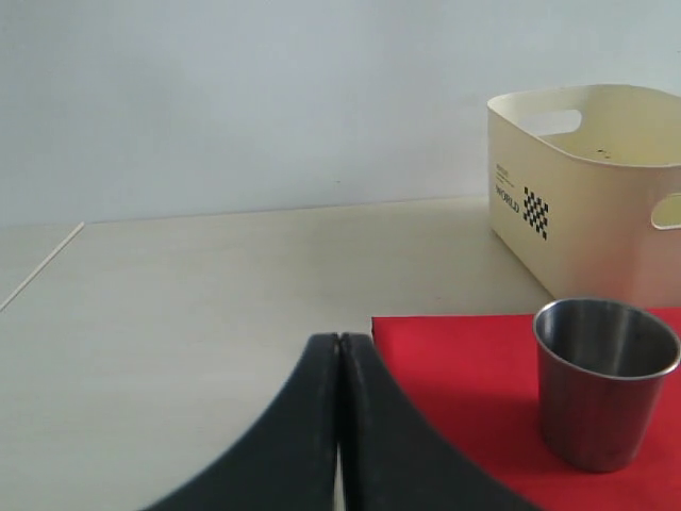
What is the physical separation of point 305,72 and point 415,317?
32.4 cm

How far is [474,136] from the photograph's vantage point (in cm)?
64.2

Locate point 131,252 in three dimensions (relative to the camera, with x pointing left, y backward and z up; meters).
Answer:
(0.242, -0.615, -0.025)

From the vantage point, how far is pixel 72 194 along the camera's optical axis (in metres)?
0.68

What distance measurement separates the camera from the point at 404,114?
0.63 m

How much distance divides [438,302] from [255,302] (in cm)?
17.3

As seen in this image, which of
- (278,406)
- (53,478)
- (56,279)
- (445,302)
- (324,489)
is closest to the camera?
(324,489)

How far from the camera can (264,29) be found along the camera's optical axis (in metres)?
0.58

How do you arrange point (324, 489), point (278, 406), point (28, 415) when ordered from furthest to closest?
1. point (28, 415)
2. point (278, 406)
3. point (324, 489)

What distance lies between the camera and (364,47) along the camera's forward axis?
1.944ft

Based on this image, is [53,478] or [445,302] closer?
[53,478]

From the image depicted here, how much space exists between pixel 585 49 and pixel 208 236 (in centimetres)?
48.6

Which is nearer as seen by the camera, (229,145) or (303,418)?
(303,418)

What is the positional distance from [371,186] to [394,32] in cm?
18.7

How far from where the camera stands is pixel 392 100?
24.46 inches

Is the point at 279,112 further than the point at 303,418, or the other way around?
the point at 279,112

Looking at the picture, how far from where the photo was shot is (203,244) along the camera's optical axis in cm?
62.0

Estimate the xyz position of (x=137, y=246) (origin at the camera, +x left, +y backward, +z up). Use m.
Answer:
(0.240, -0.628, -0.017)

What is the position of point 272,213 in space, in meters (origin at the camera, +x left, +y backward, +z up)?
(0.086, -0.684, 0.024)

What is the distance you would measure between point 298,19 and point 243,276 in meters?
0.29

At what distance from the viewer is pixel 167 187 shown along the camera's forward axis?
67.6 cm

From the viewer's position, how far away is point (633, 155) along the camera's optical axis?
0.54m

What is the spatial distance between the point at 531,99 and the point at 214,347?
0.40 metres
